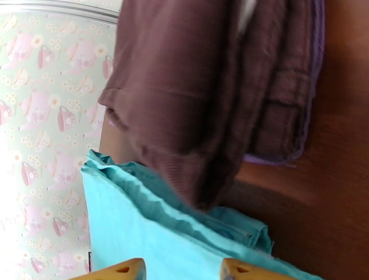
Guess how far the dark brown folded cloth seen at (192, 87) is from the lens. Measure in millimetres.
80 mm.

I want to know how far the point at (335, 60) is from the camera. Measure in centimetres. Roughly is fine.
9 cm.

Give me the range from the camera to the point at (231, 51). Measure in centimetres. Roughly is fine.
8 cm.

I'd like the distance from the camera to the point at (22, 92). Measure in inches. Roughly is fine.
17 in.

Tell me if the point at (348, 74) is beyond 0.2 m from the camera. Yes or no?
No.

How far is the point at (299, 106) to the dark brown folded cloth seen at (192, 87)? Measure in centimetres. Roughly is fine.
4 cm.

